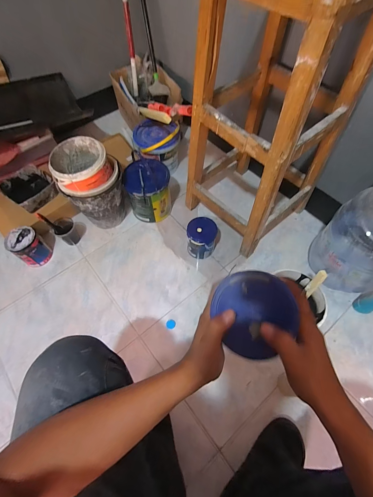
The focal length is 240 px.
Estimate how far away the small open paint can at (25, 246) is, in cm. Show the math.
Opposite edges: (10, 231), (49, 261)
Physical size ≈ 18.5 cm
Size in pixels = √((49 − 10)² + (261 − 231)²) = 49 px
Distance = focal length × physical size ÷ size in pixels = 240 × 18.5 ÷ 49 = 90.6 cm
